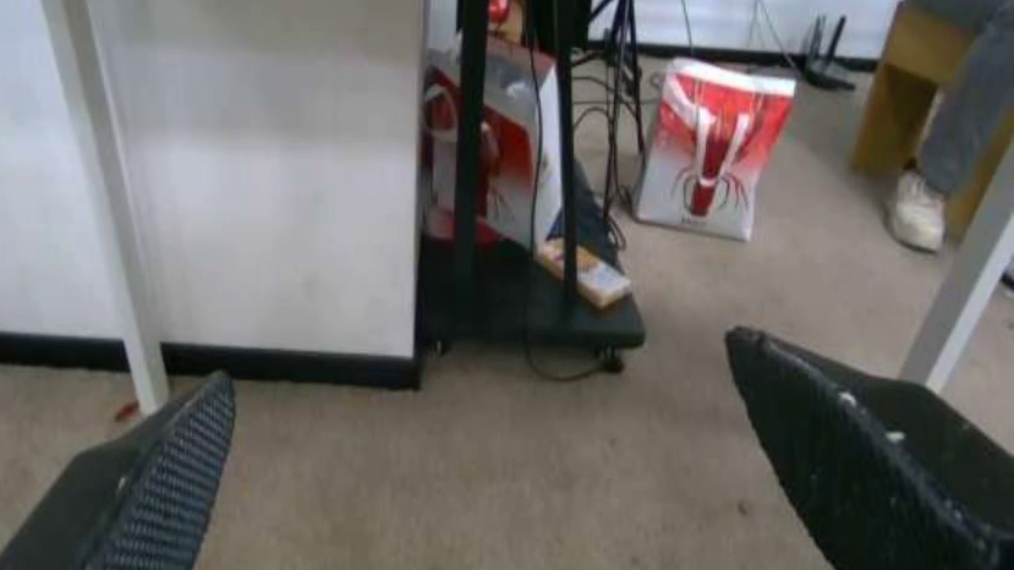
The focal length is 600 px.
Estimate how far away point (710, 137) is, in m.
1.441
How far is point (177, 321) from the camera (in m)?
1.010
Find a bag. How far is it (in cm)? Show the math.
Position in the image: (718, 126)
Endpoints: (648, 136), (768, 160)
Size in the image = √((768 − 648)² + (160 − 136)²) = 122 px
True size ≈ 28.3 cm
Distance = focal length × true size / size in the image = 600 × 28.3 / 122 = 139.2 cm
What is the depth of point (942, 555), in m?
0.070
